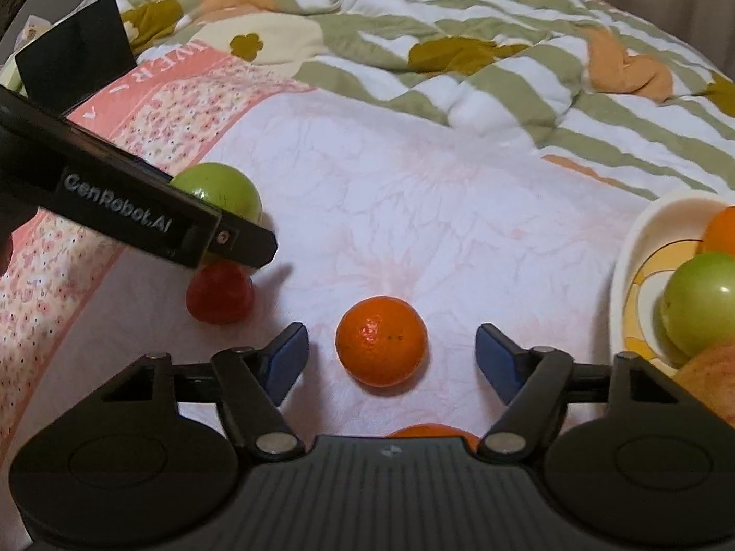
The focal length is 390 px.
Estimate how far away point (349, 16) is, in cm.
68.1
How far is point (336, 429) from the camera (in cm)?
15.2
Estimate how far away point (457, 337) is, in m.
0.174
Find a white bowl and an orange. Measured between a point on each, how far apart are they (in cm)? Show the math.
White bowl: pixel (625, 251), depth ≈ 16.0 cm
Orange: pixel (382, 341), depth ≈ 14.4 cm
Gap across the image ≈ 11.9 cm
Depth gap = 16.0 − 14.4 = 1.6 cm
Straight-line distance = √(gap across the image² + depth gap²) = √(11.9² + 1.6²) = 12.0 cm
